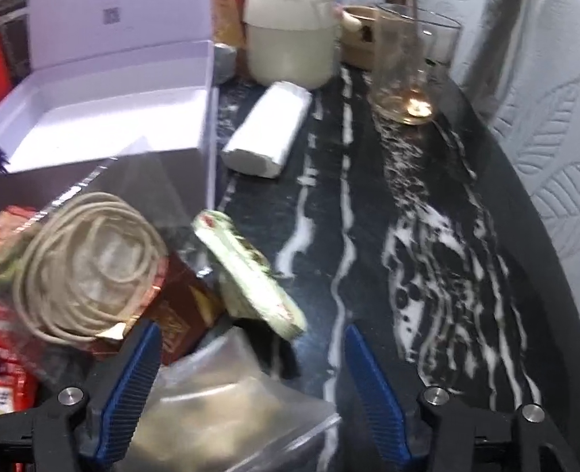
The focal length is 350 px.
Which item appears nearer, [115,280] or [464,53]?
[115,280]

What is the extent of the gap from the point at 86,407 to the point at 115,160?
140 millimetres

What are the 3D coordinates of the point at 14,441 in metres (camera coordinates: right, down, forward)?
(-0.062, 0.049, 0.053)

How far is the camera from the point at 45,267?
0.411 feet

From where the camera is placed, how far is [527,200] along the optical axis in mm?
267

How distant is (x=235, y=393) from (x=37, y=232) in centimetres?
10.8

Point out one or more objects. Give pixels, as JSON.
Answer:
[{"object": "clear zip bag", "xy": [215, 436]}]

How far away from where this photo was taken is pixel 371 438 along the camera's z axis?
0.461 feet

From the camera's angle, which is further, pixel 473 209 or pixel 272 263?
pixel 473 209

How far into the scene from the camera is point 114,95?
34.9 centimetres

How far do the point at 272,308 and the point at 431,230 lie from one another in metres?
0.14

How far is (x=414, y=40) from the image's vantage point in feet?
0.87

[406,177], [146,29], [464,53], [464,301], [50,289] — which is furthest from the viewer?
[464,53]

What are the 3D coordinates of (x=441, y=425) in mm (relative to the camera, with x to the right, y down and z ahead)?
(35, 41, 65)

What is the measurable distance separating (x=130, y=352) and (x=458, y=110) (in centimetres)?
41.7

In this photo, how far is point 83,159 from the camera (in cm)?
17.6

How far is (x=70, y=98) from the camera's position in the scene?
33.6 centimetres

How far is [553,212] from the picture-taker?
0.28 meters
